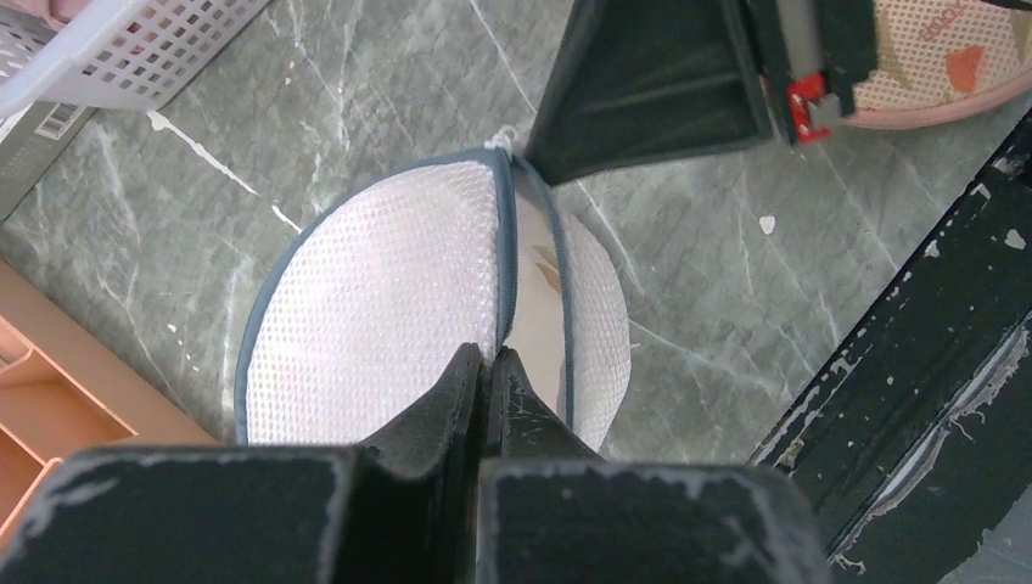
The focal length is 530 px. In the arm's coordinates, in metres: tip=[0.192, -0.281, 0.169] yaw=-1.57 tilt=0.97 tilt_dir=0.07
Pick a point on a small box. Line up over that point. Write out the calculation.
Small box: pixel (37, 130)
Going straight down, the gripper lands at: (531, 347)
Gap right in the image ~ -0.305 m
Gap up in the image ~ 0.128 m
Image right, in the arm's axes = (cos(yaw), sin(yaw)) = (cos(-1.57), sin(-1.57)) = (0.001, -1.000)
Image up, in the arm's axes = (-sin(yaw), cos(yaw)) = (1.000, 0.001)
Move = gap right * image right + gap up * image up = -0.305 * (0.001, -1.000) + 0.128 * (1.000, 0.001) = (0.128, 0.305) m
Goal = tip + move = (0.192, -0.281) + (0.128, 0.305) = (0.320, 0.024) m
Length of the move = sqrt(0.128**2 + 0.305**2) = 0.331 m
Lined up before moving (within 0.02 m)? 0.331 >= 0.02, so no
